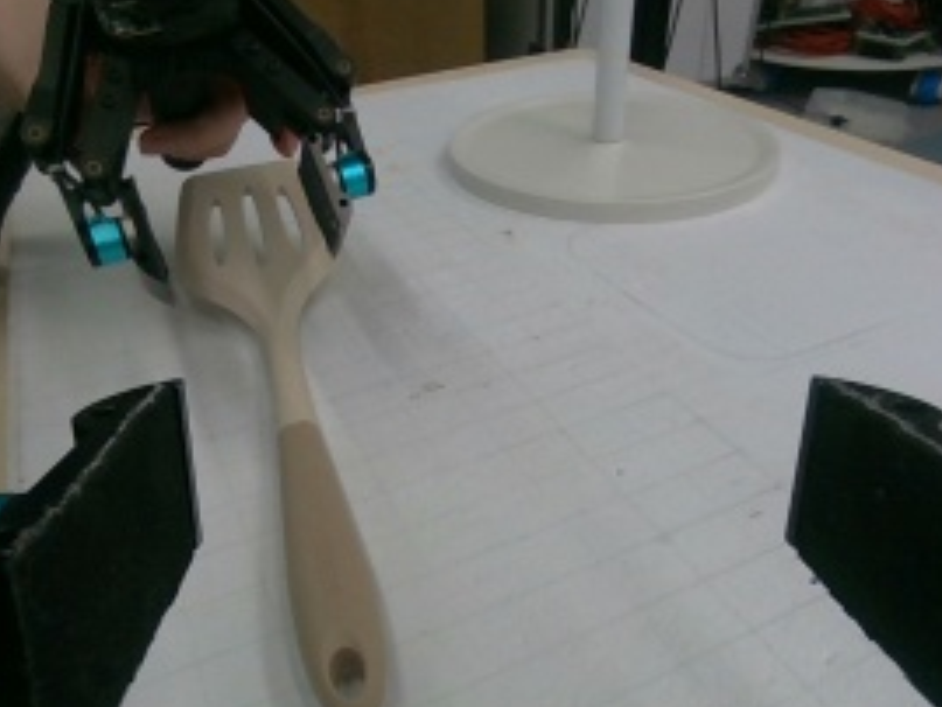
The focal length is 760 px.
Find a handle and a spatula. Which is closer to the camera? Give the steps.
Handle: pixel (334, 582), depth ≈ 21.1 cm
Spatula: pixel (257, 260), depth ≈ 36.5 cm
Comparison: 21.1 < 36.5
Answer: handle
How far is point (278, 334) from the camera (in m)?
0.334
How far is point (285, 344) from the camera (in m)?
0.329
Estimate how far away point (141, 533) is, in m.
0.083
